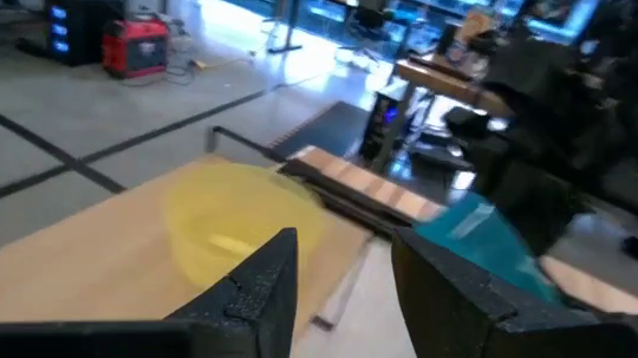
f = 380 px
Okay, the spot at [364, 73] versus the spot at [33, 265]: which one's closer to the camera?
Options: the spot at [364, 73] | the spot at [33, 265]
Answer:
the spot at [33, 265]
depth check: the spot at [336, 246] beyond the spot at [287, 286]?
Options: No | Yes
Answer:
Yes
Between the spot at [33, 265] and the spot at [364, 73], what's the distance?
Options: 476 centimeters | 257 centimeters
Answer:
476 centimeters
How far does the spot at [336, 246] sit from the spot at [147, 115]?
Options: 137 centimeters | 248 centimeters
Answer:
248 centimeters
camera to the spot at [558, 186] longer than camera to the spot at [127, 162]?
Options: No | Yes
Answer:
No
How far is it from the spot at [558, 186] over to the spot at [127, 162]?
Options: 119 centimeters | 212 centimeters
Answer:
212 centimeters
